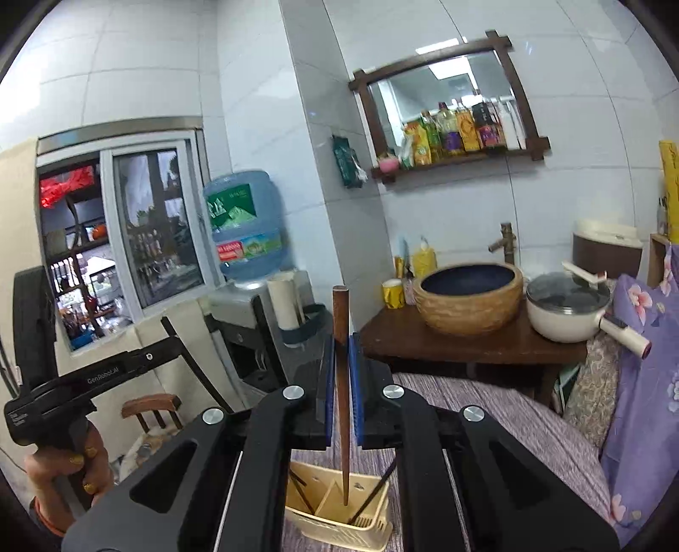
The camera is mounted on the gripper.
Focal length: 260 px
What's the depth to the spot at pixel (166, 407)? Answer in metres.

0.623

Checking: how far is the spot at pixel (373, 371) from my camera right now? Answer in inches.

3.6

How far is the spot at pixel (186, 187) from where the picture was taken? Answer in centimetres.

91.8

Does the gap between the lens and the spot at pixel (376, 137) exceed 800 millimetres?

yes

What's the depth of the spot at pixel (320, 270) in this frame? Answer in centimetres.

94.2

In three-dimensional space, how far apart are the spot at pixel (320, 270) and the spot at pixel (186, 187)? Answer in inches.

26.6

